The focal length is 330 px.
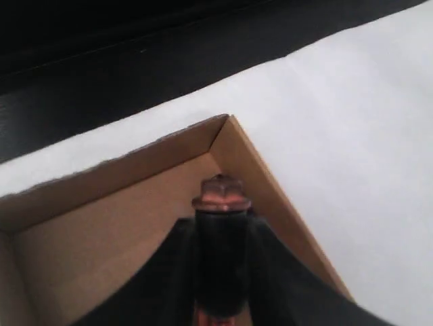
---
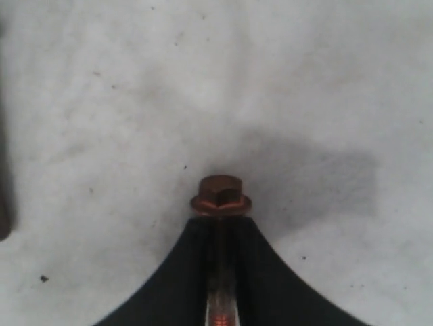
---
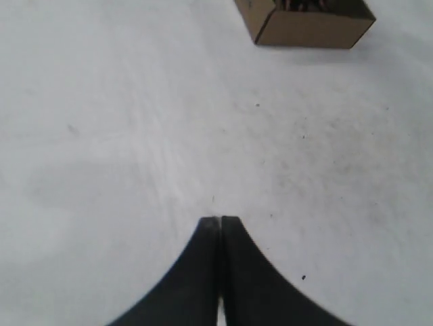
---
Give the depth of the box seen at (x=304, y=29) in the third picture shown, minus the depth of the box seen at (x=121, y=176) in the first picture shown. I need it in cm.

20.7 cm

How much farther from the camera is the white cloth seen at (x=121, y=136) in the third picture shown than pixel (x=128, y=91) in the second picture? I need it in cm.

16.1 cm

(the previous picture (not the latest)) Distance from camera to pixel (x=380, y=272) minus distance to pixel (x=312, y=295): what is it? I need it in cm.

5.7 cm

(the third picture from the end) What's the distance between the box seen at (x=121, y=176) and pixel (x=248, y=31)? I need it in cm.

16.7 cm

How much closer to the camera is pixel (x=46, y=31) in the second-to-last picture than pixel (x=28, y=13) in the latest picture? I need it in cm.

20.5 cm

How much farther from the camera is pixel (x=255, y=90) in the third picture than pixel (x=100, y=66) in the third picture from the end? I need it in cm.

11.3 cm

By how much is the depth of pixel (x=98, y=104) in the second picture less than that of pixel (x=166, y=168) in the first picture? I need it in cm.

10.5 cm

